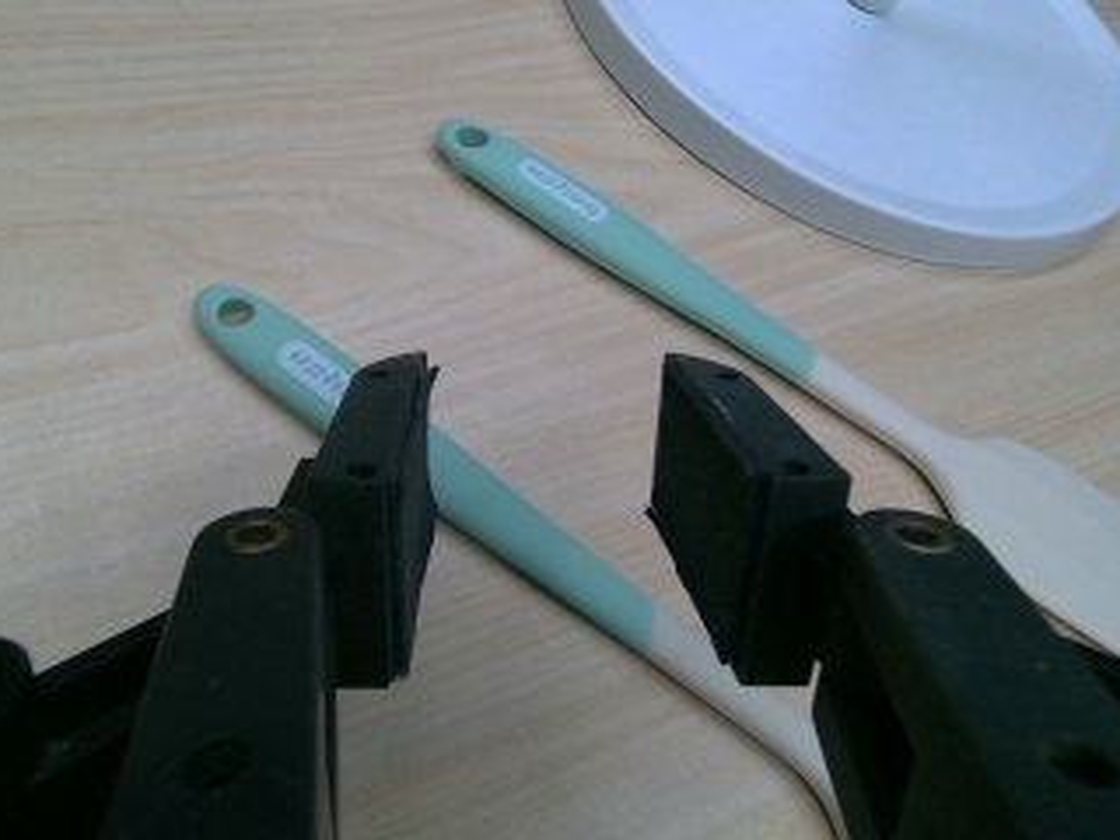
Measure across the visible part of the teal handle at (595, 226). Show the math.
Physical size ≈ 10.5 cm
Endpoints: (441, 127), (809, 364)
Size in the image = √((809 − 441)² + (364 − 127)²) = 438 px
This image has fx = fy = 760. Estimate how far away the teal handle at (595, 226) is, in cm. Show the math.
Distance = focal length × physical size ÷ size in the image = 760 × 10.5 ÷ 438 = 18.2 cm
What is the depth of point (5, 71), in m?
0.172
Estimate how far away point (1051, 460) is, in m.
0.190
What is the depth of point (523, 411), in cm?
16.1
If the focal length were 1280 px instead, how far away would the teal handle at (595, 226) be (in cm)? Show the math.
Distance = focal length × physical size ÷ size in the image = 1280 × 10.5 ÷ 438 = 30.7 cm
